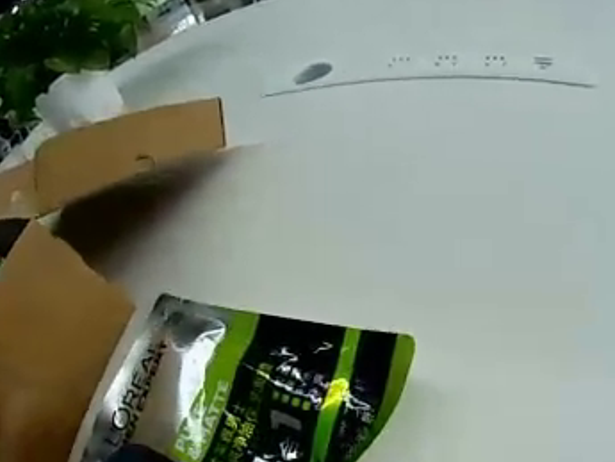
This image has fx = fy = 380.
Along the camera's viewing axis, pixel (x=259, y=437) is 12.8 cm out.
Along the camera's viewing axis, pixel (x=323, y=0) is 61.8 cm out.
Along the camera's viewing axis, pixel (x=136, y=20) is 51.4 cm out.
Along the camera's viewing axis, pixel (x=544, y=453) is 9.3 cm out.
